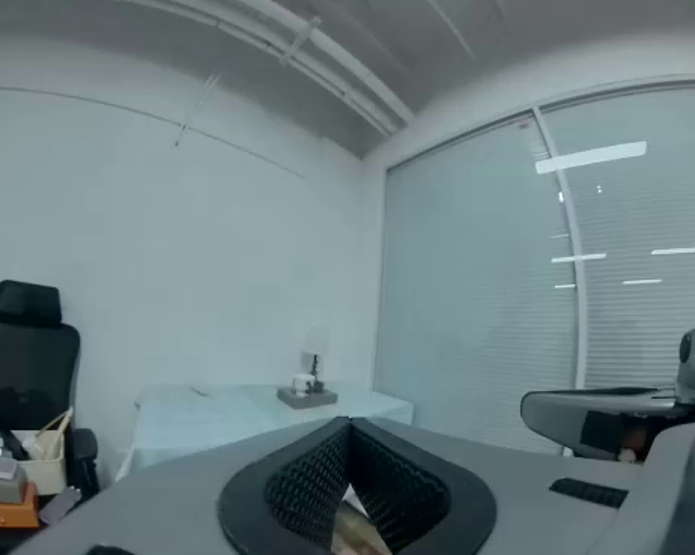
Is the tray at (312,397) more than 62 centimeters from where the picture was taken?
Yep.
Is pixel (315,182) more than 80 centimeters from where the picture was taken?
Yep.
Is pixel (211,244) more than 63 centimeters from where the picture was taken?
Yep.
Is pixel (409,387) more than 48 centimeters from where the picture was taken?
Yep.
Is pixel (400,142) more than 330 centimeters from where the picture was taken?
Nope.
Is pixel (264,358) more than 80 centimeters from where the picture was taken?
Yep.
